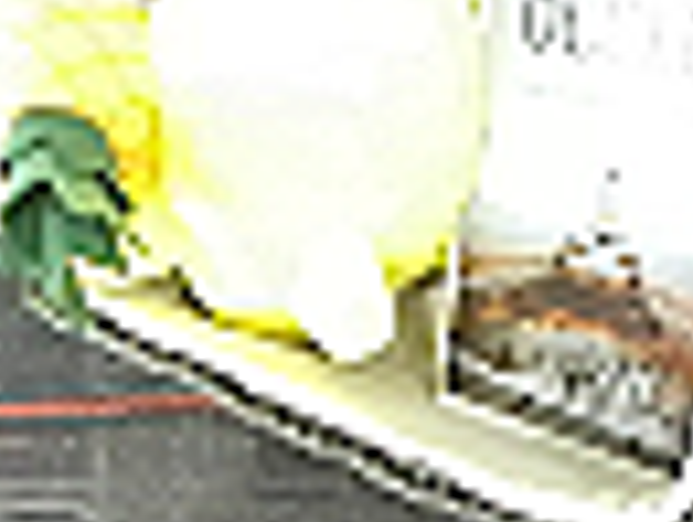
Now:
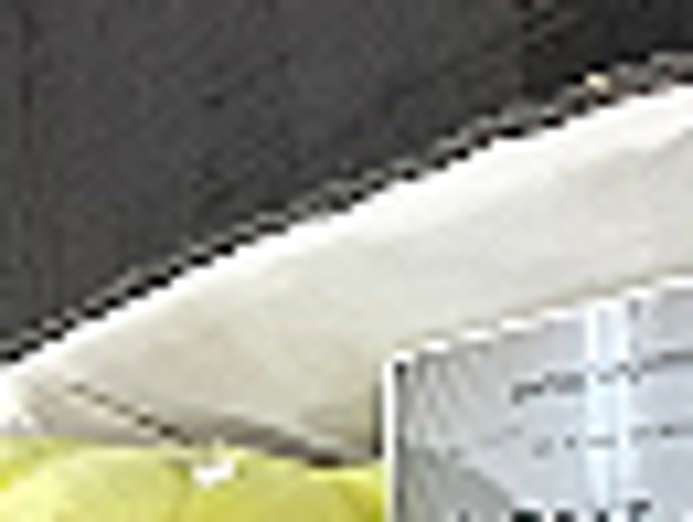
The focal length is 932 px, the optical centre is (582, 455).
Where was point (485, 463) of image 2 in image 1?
out of view
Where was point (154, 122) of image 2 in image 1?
out of view
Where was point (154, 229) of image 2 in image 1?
out of view
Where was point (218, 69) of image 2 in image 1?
out of view
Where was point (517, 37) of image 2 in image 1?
out of view
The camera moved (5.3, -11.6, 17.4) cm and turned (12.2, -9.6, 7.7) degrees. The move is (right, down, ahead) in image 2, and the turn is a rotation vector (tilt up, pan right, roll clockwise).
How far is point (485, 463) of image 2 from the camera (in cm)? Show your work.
In image 1: out of view, so can't triangulate
Depth by eye ~ 23.9 cm
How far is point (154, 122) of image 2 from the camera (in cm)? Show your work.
In image 1: out of view, so can't triangulate
Depth by eye ~ 63.3 cm
